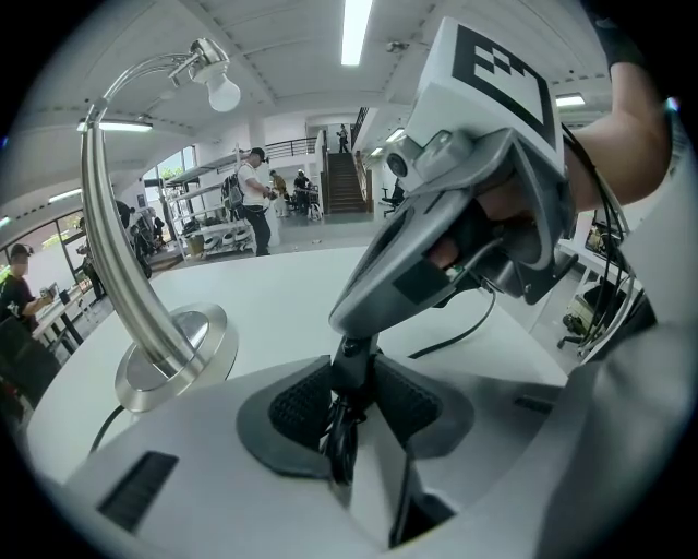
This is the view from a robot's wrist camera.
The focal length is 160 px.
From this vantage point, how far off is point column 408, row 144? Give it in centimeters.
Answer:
It's roughly 9.8 cm from the lens.
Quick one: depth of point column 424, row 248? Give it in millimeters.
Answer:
The depth is 81 mm.
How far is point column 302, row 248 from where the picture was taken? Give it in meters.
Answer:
Its depth is about 2.868 m.
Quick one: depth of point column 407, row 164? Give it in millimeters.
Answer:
103 mm or so.
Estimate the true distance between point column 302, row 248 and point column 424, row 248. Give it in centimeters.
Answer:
They're about 297.1 cm apart.
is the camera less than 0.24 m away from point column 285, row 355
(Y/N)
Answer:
Y
